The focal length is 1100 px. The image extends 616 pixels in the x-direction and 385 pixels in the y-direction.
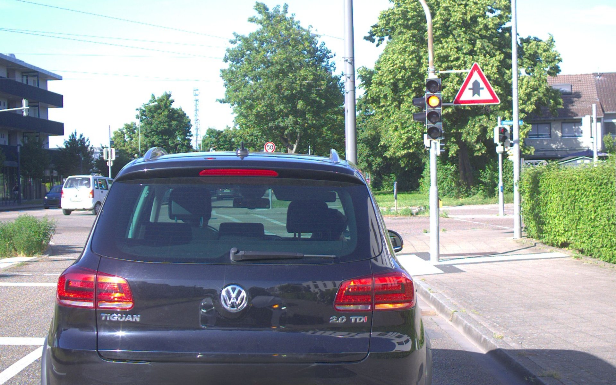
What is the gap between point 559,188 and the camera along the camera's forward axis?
67.8 feet

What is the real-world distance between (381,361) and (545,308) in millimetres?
7624

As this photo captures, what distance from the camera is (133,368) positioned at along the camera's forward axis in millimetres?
4612

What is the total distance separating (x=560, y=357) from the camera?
8.90 metres

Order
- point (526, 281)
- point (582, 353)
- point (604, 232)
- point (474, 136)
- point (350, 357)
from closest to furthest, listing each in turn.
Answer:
point (350, 357), point (582, 353), point (526, 281), point (604, 232), point (474, 136)

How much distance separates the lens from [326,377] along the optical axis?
183 inches

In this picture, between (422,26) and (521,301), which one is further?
(422,26)

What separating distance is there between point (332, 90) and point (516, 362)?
58.7 m

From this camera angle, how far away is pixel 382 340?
4.79 m

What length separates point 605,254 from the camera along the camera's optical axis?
18139mm

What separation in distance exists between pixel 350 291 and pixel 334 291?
11 centimetres

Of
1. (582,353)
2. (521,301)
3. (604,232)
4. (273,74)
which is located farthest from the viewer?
(273,74)

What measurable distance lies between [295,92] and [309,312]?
6255 cm

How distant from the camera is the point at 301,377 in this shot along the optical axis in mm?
4672

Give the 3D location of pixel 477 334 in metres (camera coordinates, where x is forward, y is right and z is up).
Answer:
(10.86, 1.69, -1.43)

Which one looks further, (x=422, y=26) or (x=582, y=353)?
(x=422, y=26)

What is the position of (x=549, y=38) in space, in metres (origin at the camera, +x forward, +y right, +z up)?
(51.86, 11.51, 7.05)

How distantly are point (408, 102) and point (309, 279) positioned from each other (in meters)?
46.8

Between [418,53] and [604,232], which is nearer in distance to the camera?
[604,232]

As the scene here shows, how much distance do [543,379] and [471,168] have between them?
44.2 m

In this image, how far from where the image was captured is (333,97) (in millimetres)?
68024

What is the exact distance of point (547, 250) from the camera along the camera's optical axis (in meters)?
21.1

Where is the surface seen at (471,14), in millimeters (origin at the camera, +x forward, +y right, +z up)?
(49068, 7402, 7724)
